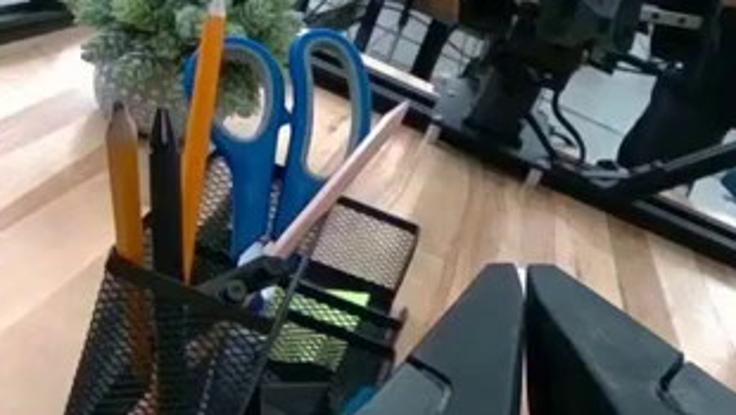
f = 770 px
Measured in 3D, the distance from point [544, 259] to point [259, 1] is 0.287m.
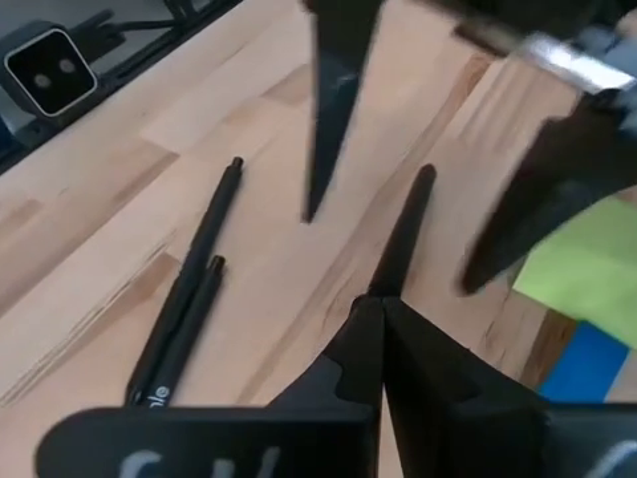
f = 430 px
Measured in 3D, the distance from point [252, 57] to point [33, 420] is 0.264m.
